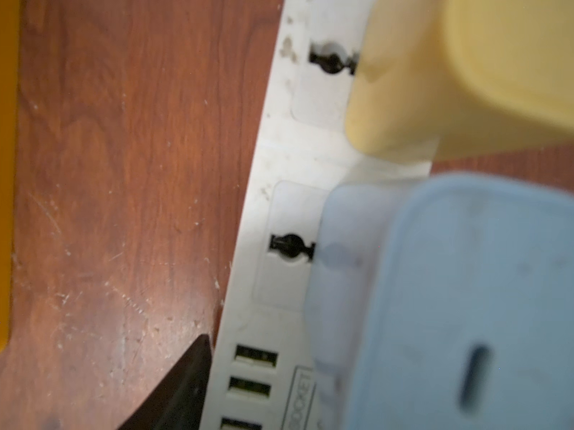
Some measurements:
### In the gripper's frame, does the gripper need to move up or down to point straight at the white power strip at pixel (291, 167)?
It's up in the gripper's frame.

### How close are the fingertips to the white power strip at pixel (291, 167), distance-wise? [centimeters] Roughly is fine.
7 cm, roughly.

